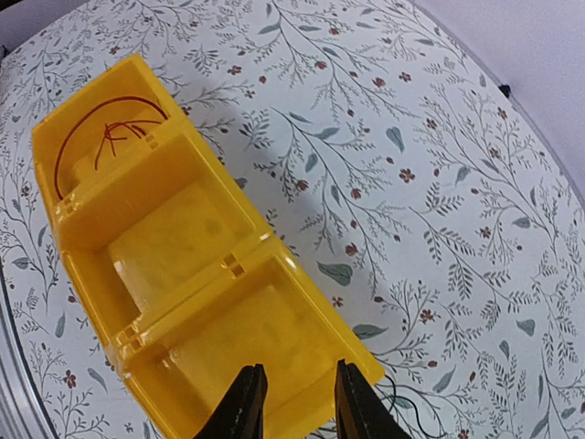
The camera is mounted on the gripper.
Robot, how far forward along the tool axis is the yellow plastic three-compartment bin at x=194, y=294 from your fingertips? (in centimeters) Tell me briefly.
Around 9.0 centimeters forward.
To grab the yellow plastic three-compartment bin, do I steer left or right? Tell me briefly.
From what I can see, left.
